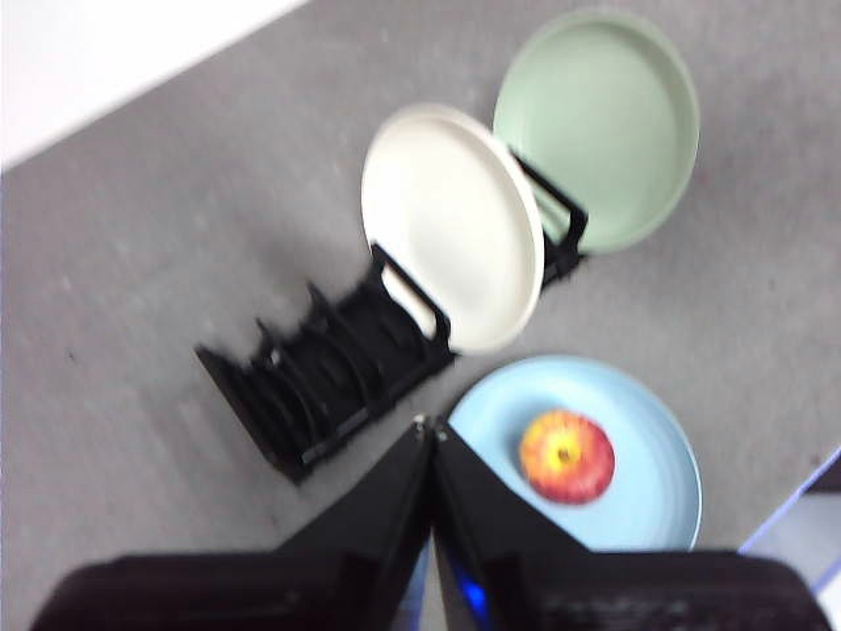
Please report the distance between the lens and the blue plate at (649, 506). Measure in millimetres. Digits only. 471
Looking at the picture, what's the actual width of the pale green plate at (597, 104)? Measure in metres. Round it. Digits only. 0.15
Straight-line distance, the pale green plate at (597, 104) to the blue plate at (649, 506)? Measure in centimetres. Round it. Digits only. 35
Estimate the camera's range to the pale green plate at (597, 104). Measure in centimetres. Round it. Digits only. 53
